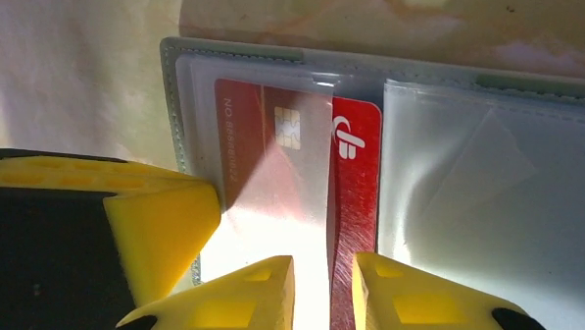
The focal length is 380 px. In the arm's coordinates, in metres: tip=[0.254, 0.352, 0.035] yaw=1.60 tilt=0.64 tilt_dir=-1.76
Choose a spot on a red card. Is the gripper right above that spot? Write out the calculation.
Red card: pixel (355, 181)
Where the gripper would land: (353, 243)
Error right in the picture ≈ 0.001 m
Error up in the picture ≈ 0.019 m
Picture right, in the arm's axes = (cos(yaw), sin(yaw)) = (cos(1.60), sin(1.60)) = (-0.029, 1.000)
Picture up, in the arm's axes = (-sin(yaw), cos(yaw)) = (-1.000, -0.029)
Move = error right · picture right + error up · picture up = 0.001 · (-0.029, 1.000) + 0.019 · (-1.000, -0.029) = (-0.019, 0.000) m
Target = tip + move = (0.254, 0.352) + (-0.019, 0.000) = (0.235, 0.352) m
Distance to move = √((-0.019)² + 0.000²) = 0.019 m
Lined up (within 0.02 m)? 0.019 < 0.02, so yes
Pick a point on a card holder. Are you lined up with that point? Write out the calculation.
Card holder: pixel (412, 141)
Where the gripper would land: (353, 243)
Error right in the picture ≈ 0.015 m
Error up in the picture ≈ 0.032 m
Picture right, in the arm's axes = (cos(yaw), sin(yaw)) = (cos(1.60), sin(1.60)) = (-0.029, 1.000)
Picture up, in the arm's axes = (-sin(yaw), cos(yaw)) = (-1.000, -0.029)
Move = error right · picture right + error up · picture up = 0.015 · (-0.029, 1.000) + 0.032 · (-1.000, -0.029) = (-0.032, 0.014) m
Target = tip + move = (0.254, 0.352) + (-0.032, 0.014) = (0.222, 0.366) m
Distance to move = √((-0.032)² + 0.014²) = 0.035 m
Lined up (within 0.02 m)? 0.035 ≥ 0.02, so no
